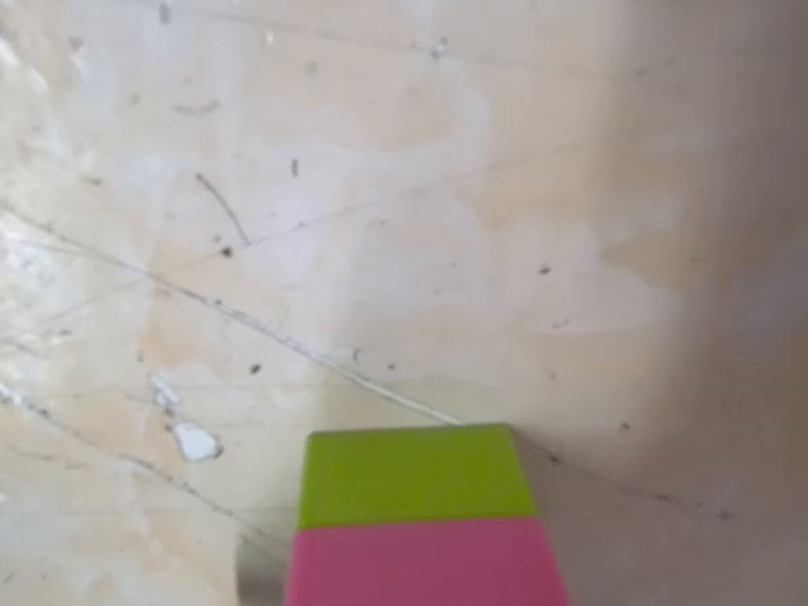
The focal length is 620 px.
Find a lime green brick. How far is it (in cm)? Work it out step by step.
Pixel: (430, 474)
Edge pixels: (303, 480), (521, 469)
Size in the image = sqrt((521 - 303)^2 + (480 - 469)^2) = 218 px
Physical size ≈ 3.0 cm
Depth = focal length * physical size / size in the image = 620 * 3.0 / 218 = 8.5 cm
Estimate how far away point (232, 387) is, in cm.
9.3
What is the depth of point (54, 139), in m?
0.08
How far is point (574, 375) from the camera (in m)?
0.09
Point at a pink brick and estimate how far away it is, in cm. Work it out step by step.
Pixel: (411, 596)
Edge pixels: (284, 599), (564, 592)
Size in the image = sqrt((564 - 284)^2 + (599 - 592)^2) = 280 px
Physical size ≈ 3.1 cm
Depth = focal length * physical size / size in the image = 620 * 3.1 / 280 = 6.9 cm
